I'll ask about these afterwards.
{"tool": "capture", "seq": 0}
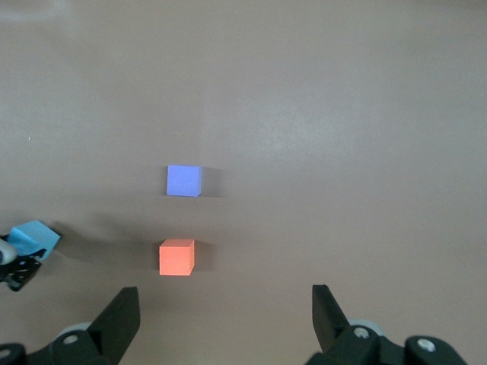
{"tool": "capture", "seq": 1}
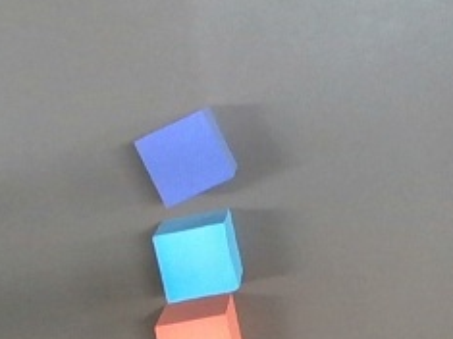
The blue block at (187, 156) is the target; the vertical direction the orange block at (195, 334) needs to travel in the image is up.
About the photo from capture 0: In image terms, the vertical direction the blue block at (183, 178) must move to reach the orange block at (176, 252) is down.
